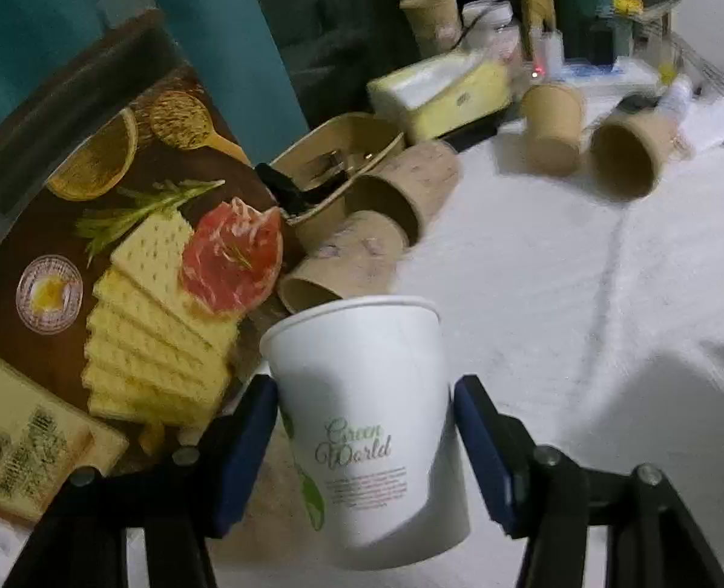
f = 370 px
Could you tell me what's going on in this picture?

A two-fingered gripper is around a white paper cup above a white-covered table with brown paper cups, a box with crackers pictured on it and other items.

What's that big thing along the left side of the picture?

A box with crackers pictured on it

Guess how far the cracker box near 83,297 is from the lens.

16.0 cm

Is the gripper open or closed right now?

Partly open, around a cup

